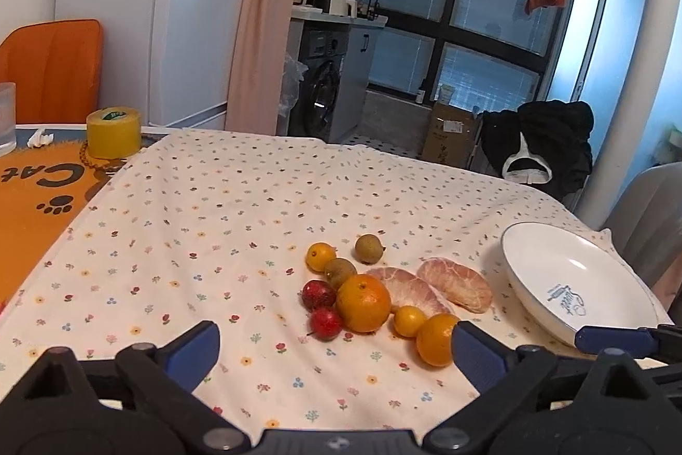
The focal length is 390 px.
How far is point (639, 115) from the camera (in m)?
1.00
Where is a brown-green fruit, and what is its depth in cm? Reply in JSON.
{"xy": [367, 246], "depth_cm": 35.4}
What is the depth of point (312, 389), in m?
0.23
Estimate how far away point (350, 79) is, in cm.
233.0
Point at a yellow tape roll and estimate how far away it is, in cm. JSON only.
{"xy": [114, 129], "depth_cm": 42.9}
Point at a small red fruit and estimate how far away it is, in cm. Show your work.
Location: (316, 295)
Opposite edges: (302, 297), (334, 290)
Size in the image = √((334 - 302)² + (297 - 290)²) = 33 px
True size ≈ 2.5 cm
Depth = focal length × true size / size in the image = 390 × 2.5 / 33 = 29.5 cm
